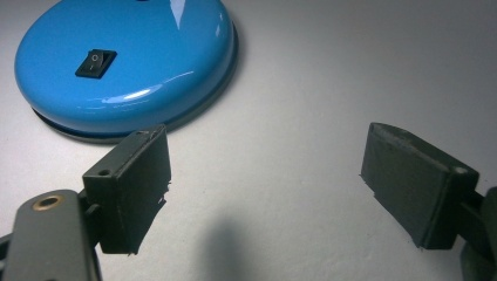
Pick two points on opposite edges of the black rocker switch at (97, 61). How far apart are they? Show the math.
True size ≈ 1.9 cm
Edge pixels: (87, 77), (105, 50)
Size in the image = √((105 - 87)² + (77 - 50)²) = 32 px
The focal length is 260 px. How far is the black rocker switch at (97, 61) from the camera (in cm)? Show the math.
Distance = focal length × true size / size in the image = 260 × 1.9 / 32 = 15.4 cm
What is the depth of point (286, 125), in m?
0.15
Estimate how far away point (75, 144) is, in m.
0.14
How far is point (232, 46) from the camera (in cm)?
16.3
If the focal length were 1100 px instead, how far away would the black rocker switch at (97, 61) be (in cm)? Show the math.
Distance = focal length × true size / size in the image = 1100 × 1.9 / 32 = 65.3 cm
